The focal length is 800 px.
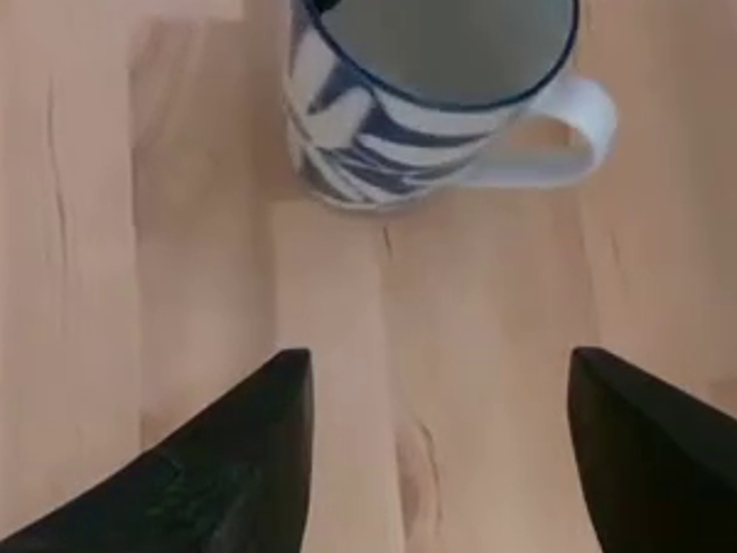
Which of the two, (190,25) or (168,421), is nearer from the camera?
(168,421)

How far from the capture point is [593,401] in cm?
9.7

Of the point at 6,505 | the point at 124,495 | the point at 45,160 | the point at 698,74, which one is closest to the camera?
the point at 124,495

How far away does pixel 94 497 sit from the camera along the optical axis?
0.217ft

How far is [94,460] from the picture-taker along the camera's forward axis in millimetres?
277

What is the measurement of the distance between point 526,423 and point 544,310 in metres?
0.05

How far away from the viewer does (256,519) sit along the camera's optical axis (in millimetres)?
74

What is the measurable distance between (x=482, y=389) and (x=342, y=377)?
56 mm

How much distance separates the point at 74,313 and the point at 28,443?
47 mm

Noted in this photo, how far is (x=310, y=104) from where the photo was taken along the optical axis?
227mm

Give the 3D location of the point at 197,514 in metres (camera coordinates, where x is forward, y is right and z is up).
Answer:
(0.063, -0.013, -0.019)

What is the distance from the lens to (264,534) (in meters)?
0.08

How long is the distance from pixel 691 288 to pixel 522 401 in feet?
0.31

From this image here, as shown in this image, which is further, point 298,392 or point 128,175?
point 128,175

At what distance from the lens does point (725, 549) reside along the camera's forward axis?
0.07 meters

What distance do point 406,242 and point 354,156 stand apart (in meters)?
0.09

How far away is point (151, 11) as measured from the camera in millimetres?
318

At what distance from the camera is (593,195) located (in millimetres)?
344

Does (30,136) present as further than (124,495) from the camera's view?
Yes

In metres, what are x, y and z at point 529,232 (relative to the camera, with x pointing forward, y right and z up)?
(0.333, 0.067, 0.019)

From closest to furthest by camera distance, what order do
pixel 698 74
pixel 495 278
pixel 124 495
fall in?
pixel 124 495 < pixel 495 278 < pixel 698 74

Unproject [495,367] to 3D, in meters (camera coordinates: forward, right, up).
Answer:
(0.317, 0.050, -0.036)

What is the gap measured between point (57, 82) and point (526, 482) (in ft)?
0.78
